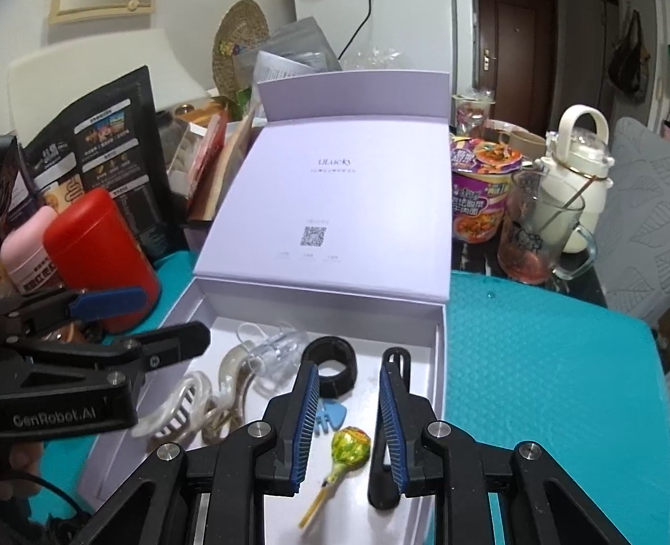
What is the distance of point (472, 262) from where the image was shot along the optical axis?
0.337 meters

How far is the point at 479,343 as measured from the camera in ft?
0.777

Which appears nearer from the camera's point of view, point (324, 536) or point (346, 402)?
point (324, 536)

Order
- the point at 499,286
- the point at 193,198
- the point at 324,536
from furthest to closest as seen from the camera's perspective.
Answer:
the point at 193,198 > the point at 499,286 > the point at 324,536

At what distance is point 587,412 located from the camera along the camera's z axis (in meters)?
0.166

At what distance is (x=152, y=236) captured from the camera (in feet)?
1.140

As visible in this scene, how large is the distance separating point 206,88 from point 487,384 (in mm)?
622

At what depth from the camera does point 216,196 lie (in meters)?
0.324

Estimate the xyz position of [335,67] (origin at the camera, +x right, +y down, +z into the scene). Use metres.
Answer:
(-0.002, -0.334, 0.416)

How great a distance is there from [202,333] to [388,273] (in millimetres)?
137

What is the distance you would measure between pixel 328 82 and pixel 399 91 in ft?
0.264

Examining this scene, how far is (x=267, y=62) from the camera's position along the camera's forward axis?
389 millimetres

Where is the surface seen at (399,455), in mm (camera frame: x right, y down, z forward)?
(18, 50, 72)

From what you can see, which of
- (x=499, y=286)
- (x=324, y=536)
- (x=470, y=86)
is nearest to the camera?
(x=324, y=536)

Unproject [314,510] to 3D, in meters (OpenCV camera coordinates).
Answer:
(-0.014, 0.144, 0.145)

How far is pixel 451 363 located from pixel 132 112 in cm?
42.9

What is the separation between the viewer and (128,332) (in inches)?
11.63

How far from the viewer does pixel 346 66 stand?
20.13 inches

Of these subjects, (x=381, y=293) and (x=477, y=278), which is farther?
(x=477, y=278)

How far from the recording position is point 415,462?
6.7 cm

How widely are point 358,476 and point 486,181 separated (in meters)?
0.305

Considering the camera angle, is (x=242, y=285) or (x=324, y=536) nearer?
(x=324, y=536)

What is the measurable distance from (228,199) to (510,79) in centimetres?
367.6
